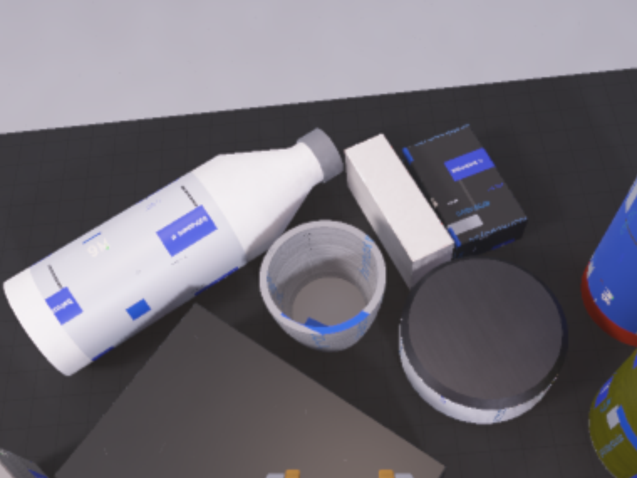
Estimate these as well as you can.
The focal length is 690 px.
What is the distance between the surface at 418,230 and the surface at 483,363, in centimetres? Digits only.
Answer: 8
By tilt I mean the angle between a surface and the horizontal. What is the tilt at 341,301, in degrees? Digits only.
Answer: 0
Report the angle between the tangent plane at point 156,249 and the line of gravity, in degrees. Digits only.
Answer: 63
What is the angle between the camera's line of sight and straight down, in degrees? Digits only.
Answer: 30
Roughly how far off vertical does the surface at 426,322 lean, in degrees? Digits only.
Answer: 90
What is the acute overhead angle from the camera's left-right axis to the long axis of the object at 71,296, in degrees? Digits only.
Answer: 35
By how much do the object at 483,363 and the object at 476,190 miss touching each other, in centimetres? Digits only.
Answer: 1
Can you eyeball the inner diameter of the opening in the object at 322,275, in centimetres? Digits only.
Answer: 6
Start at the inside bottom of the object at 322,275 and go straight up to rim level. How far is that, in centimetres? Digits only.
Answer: 5
